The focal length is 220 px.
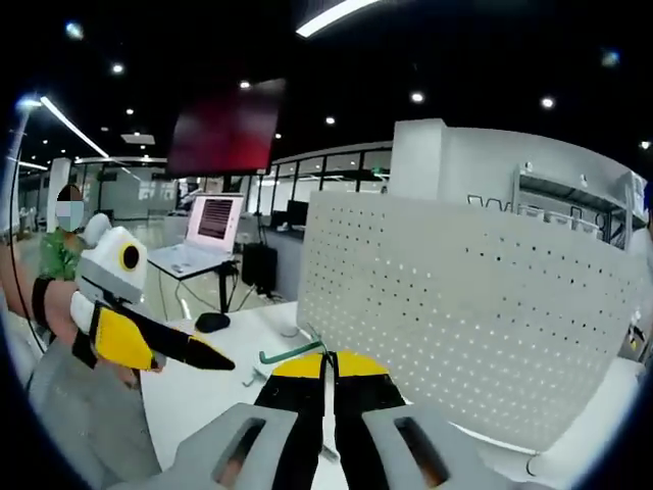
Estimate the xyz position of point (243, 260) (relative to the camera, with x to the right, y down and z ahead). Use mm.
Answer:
(-1161, 109, 2740)

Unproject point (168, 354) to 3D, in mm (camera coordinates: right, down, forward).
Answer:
(-151, 96, 144)

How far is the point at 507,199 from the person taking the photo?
1.810 m

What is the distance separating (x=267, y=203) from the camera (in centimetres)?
585.7

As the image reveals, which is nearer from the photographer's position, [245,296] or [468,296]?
[468,296]

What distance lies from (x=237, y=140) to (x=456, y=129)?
284.1 cm

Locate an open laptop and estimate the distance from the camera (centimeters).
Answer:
(209, 231), 78.4 centimeters

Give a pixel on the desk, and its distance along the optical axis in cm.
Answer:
(204, 393), 27.5 cm

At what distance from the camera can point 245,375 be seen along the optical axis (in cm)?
35.6

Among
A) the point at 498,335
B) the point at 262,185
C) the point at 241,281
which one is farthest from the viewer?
the point at 262,185

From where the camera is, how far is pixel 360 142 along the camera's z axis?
3.831 m

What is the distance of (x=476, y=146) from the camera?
1.998m

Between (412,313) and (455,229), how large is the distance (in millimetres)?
153

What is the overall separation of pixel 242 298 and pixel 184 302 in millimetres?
737

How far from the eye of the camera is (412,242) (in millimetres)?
329

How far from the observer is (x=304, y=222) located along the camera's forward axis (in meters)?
2.946

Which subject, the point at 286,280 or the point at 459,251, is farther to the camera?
the point at 286,280

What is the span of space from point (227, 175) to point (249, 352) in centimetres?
56.5

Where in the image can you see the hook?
(291,354)

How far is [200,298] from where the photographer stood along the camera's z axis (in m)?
2.112
